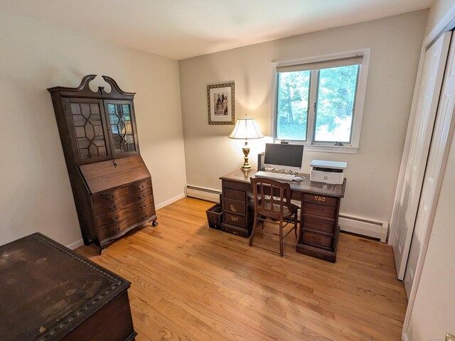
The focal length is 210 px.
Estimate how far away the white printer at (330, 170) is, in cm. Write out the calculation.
Opposite edges: (309, 171), (344, 173)
True span ≈ 36.0 cm
Span in pixels = √((344 − 309)² + (173 − 171)²) = 35 px
Depth = focal length × true span / span in pixels = 210 × 36.0 / 35 = 216.0 cm
